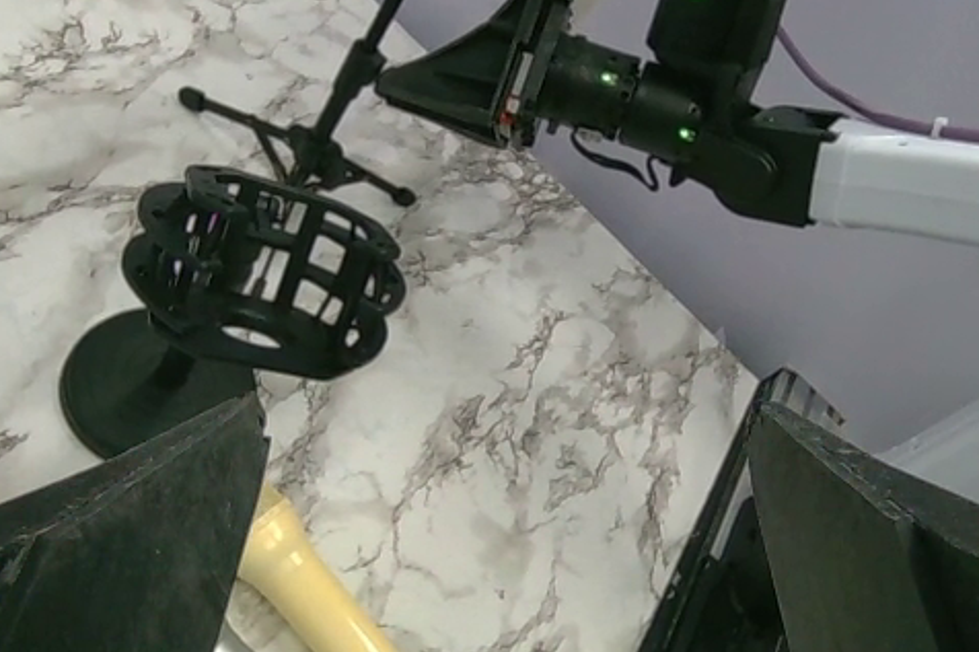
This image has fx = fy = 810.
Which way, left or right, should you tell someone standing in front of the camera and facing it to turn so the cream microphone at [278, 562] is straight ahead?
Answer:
right
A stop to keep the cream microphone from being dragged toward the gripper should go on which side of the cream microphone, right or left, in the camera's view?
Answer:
right
